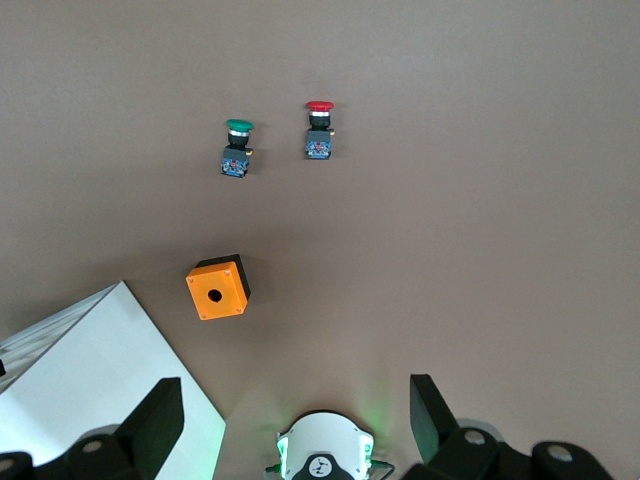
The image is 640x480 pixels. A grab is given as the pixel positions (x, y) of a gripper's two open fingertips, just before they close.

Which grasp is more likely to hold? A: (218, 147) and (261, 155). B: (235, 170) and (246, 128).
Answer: A

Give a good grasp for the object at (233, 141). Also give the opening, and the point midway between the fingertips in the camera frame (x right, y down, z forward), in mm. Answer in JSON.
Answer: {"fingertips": [[220, 143], [260, 152]], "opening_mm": 60, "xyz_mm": [-121, -138, 571]}

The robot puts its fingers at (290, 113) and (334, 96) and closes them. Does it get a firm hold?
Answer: No

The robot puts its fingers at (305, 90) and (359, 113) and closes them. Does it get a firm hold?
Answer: No

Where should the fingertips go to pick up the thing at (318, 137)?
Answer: [[301, 128], [340, 131]]

